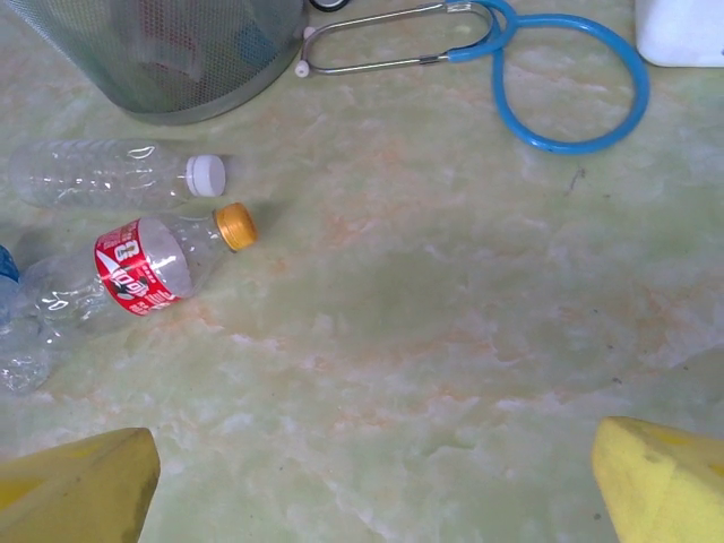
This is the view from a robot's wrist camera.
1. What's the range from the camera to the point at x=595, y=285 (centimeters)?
26.9
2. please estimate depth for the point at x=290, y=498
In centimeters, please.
25.4
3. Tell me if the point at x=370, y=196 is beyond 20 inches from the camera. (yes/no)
no
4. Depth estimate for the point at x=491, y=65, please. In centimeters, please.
35.5
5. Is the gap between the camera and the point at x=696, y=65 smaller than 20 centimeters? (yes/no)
no
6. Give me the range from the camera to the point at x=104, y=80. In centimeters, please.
35.4
